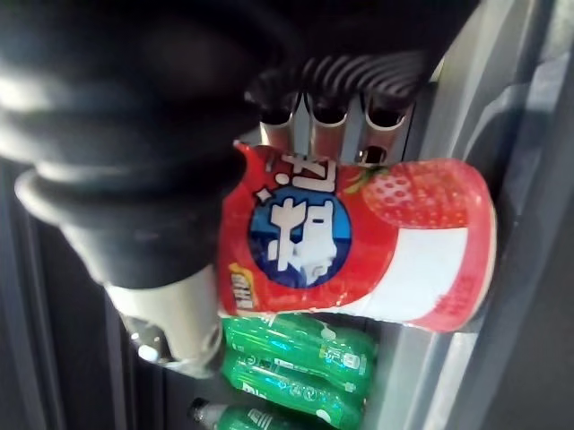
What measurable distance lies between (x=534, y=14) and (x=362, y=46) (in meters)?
0.094

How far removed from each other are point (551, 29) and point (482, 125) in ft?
0.166

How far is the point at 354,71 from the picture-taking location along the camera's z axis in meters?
0.072

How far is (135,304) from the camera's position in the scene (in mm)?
69

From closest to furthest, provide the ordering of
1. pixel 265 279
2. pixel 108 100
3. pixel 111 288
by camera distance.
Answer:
pixel 108 100
pixel 111 288
pixel 265 279

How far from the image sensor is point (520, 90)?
4.16 inches

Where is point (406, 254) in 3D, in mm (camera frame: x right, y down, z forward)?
(41, 10, 88)

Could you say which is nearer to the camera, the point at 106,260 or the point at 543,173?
the point at 106,260

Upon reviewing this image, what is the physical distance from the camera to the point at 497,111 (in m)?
0.122

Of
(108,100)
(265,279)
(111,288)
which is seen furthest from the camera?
(265,279)

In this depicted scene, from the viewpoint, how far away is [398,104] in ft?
0.324

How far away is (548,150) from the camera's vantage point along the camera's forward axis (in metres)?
0.085

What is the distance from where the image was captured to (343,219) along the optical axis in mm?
90

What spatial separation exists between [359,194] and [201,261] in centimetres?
5.7

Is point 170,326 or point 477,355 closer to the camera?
point 170,326

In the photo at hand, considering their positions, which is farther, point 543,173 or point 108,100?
point 543,173

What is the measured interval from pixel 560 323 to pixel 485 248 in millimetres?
30

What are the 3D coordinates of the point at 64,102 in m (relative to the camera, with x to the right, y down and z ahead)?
(-0.033, -0.018, 0.041)

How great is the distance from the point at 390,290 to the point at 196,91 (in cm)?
8.0

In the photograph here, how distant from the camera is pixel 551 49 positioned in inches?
3.50

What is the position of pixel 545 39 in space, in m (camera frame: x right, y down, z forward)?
(0.094, -0.065, 0.092)

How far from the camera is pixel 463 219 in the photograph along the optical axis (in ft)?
0.283

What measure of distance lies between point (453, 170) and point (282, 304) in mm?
75
